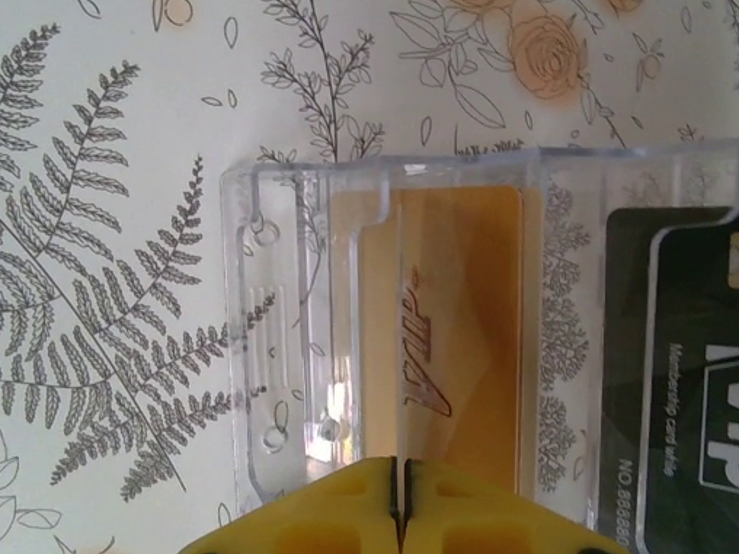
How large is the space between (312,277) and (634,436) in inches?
3.84

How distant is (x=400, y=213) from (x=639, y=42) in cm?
14.1

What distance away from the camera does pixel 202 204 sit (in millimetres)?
161

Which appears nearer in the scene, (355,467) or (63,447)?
(355,467)

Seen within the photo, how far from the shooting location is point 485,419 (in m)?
0.113

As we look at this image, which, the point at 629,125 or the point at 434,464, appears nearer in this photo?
the point at 434,464

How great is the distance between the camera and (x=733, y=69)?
0.212 meters

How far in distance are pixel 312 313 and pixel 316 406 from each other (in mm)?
29

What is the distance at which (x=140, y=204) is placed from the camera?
0.511 ft

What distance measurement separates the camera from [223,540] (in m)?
0.067

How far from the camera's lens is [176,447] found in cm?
16.6

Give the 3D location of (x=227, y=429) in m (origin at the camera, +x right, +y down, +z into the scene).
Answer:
(-0.042, 0.045, 0.169)

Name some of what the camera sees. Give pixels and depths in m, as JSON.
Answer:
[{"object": "dark card", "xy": [733, 370], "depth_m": 0.106}, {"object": "tan card", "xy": [450, 310], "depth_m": 0.113}]

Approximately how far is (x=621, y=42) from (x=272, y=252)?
14.2 cm

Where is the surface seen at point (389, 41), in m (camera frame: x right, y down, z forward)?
(0.006, -0.071, 0.171)

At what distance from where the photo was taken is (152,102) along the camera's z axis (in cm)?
15.4

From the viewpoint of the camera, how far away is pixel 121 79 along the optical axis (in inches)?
5.95

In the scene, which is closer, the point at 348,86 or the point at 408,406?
the point at 408,406
